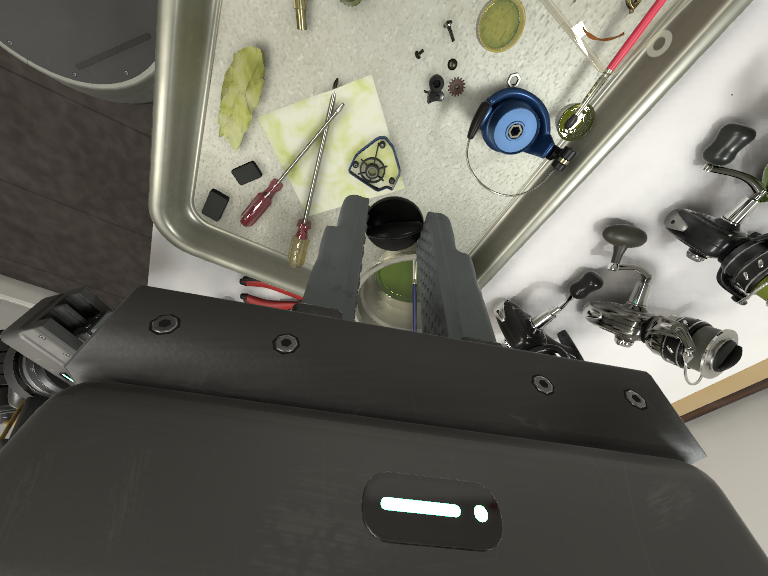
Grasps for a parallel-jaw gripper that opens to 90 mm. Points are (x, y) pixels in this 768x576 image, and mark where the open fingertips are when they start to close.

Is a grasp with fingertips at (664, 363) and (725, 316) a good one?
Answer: Yes

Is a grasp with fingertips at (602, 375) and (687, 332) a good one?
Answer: No

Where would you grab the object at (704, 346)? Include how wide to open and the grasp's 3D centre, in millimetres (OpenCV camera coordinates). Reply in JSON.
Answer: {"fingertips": [[669, 368], [687, 313]], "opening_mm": 83, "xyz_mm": [277, 52, 312]}

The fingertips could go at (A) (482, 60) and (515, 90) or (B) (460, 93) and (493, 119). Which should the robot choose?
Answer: B

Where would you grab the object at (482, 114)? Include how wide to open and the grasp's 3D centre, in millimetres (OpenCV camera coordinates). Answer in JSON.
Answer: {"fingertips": [[453, 106], [487, 127]], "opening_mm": 32, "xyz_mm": [68, -134, 259]}

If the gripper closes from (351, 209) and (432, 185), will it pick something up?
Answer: No

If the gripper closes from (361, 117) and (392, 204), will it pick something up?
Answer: Yes

